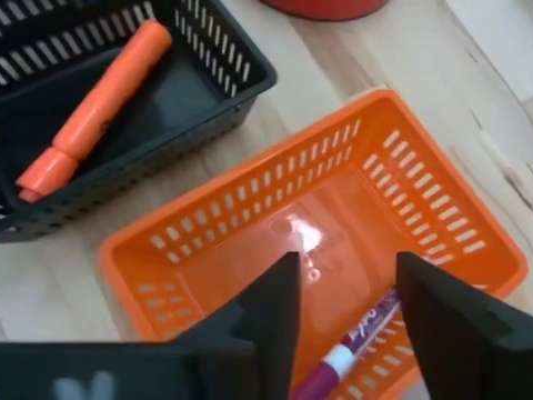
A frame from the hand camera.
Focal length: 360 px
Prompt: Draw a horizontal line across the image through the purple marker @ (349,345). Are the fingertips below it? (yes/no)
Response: no

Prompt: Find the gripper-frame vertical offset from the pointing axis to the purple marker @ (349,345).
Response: down: 6.7 cm

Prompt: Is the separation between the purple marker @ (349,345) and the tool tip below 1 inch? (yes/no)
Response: no

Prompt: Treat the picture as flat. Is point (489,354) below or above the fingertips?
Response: below

